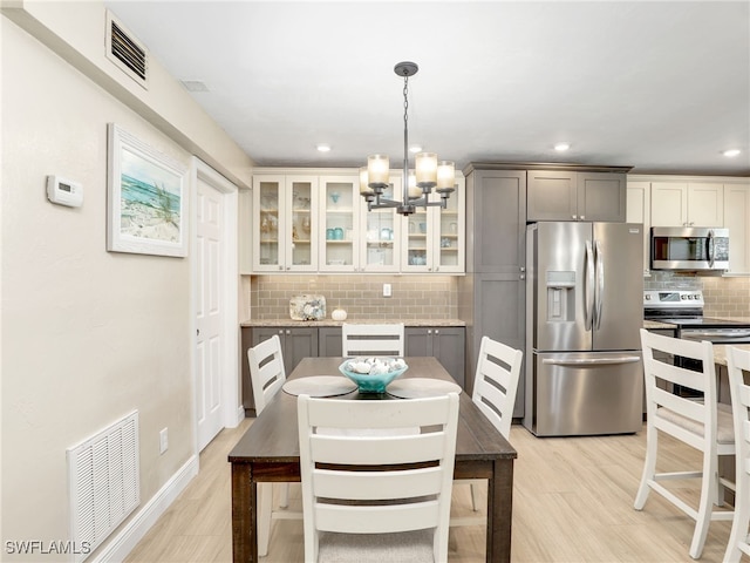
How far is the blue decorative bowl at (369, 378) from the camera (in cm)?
189.6
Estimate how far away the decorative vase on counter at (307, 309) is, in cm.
417.6
